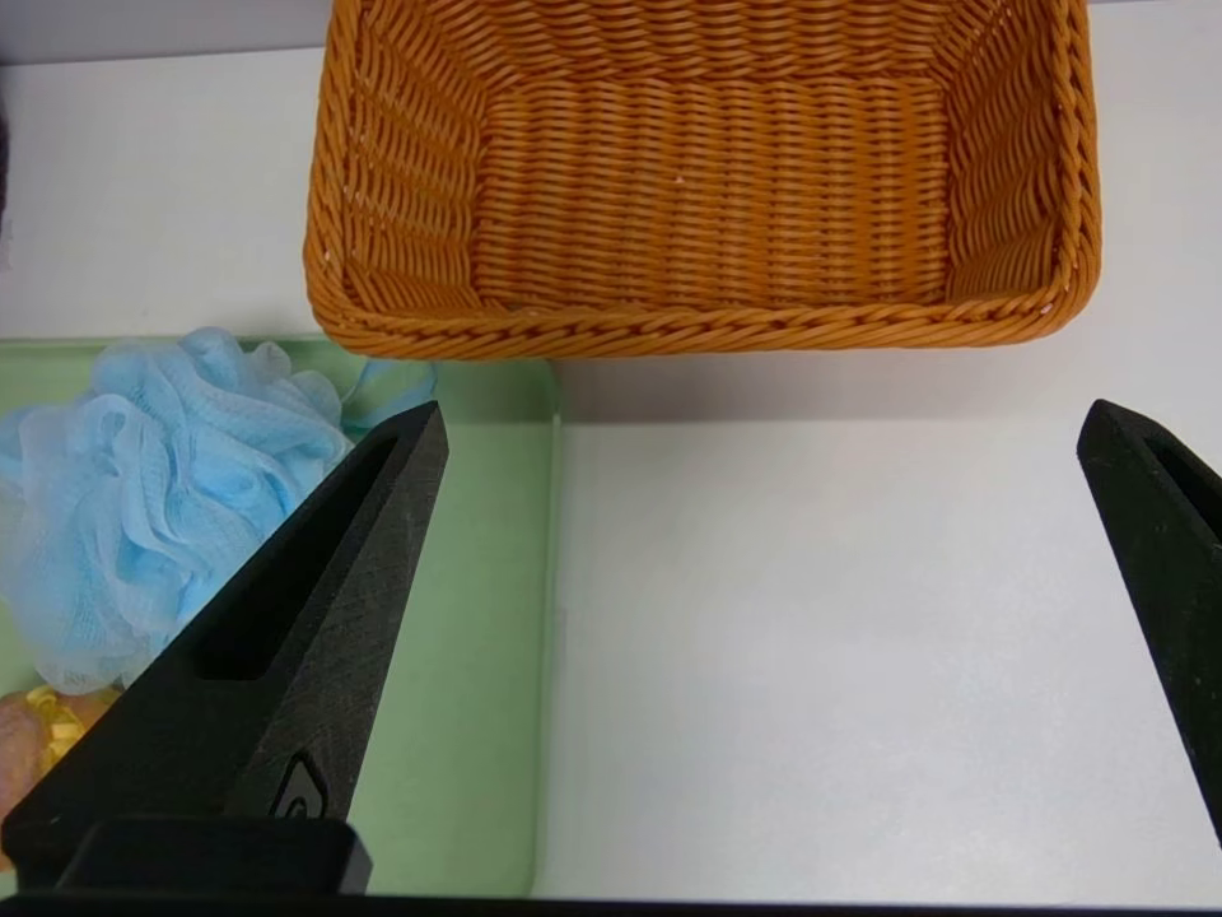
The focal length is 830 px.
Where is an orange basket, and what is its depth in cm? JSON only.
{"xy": [628, 176], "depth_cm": 40.0}
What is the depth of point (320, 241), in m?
0.32
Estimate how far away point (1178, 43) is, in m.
0.40
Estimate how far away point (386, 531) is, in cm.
9.5
